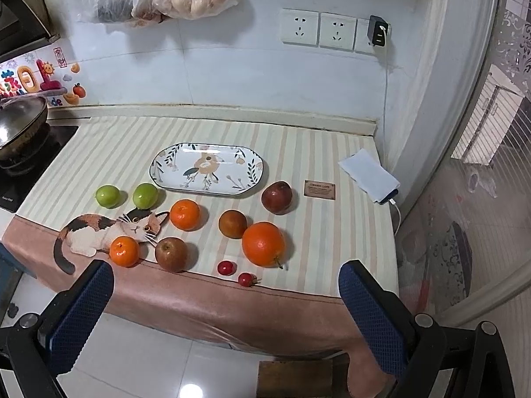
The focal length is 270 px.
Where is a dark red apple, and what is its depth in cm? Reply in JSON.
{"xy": [277, 196], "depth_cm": 53.8}
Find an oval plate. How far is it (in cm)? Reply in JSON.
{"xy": [202, 168], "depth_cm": 67.7}
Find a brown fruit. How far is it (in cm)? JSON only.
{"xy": [231, 224], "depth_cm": 51.3}
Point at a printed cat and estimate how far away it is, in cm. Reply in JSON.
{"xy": [90, 234], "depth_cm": 57.8}
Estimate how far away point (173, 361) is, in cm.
101.7
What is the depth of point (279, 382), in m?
0.762
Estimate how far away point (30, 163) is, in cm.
75.0
